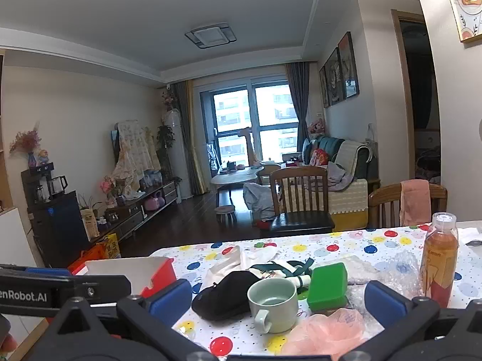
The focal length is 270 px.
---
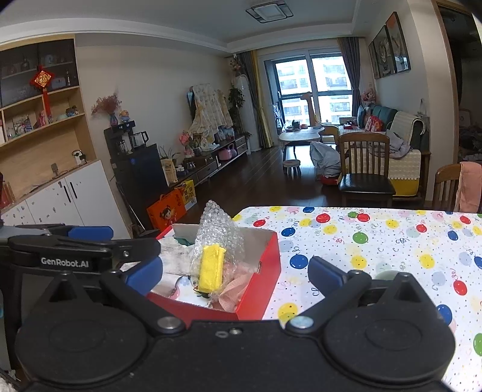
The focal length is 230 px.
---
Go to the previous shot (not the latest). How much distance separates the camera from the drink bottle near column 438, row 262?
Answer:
That's 15.1 in.
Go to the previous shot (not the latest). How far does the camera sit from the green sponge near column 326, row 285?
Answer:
The camera is 19.1 in from the green sponge near column 326, row 285.
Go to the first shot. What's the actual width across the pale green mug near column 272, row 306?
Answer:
Close to 3.1 in.
